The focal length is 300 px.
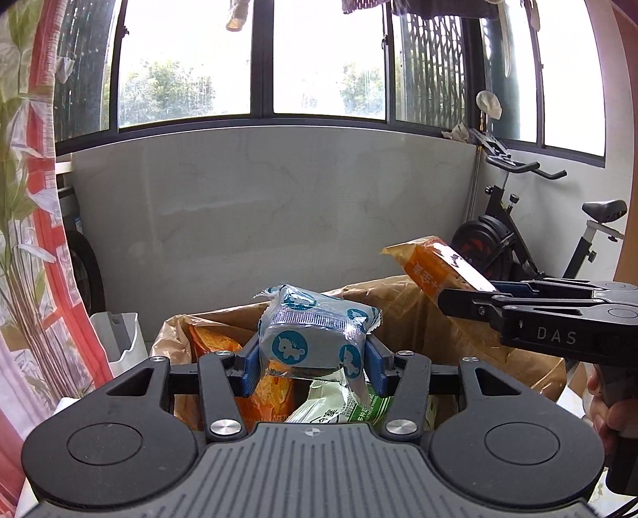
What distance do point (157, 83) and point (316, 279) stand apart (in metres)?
1.312

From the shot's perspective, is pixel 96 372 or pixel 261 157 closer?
pixel 96 372

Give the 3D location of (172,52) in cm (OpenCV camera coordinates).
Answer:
(-67.1, -103.8, 102.8)

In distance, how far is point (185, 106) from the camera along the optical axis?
1.173 m

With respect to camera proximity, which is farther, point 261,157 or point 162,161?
point 261,157

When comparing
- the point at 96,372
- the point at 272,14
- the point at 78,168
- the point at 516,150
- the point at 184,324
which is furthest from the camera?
the point at 516,150

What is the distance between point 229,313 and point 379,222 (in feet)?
4.688

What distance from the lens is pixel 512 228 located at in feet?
4.246

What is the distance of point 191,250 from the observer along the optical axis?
4.245 ft

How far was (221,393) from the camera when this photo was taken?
7.6cm

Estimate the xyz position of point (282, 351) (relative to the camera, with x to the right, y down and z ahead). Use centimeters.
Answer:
(-1.3, 3.5, 12.7)

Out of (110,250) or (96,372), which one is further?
(110,250)

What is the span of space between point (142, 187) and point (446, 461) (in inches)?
53.86

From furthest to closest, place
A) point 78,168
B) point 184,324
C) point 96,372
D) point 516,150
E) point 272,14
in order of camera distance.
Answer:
point 516,150 → point 272,14 → point 78,168 → point 96,372 → point 184,324

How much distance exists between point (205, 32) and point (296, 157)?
2.695ft

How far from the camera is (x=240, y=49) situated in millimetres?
1142

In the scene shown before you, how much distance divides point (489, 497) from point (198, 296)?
1477 mm

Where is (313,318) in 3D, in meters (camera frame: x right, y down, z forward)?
(0.000, 0.022, 0.132)

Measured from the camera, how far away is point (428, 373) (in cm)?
8.7

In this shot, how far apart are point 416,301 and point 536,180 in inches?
63.37

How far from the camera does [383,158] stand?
1.473 m

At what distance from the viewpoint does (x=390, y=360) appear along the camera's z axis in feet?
0.356

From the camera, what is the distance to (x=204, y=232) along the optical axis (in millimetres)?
1287
